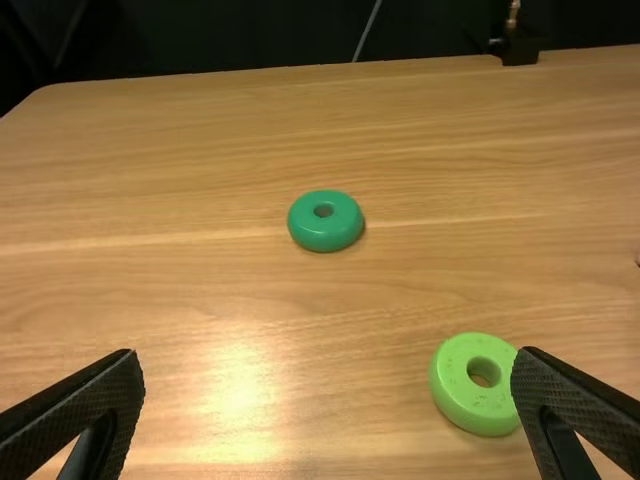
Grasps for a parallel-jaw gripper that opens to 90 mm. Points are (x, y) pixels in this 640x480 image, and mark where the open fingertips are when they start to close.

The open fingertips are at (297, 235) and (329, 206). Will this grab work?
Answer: No

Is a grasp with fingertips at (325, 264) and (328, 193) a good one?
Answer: Yes

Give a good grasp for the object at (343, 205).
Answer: [[274, 229], [376, 222]]

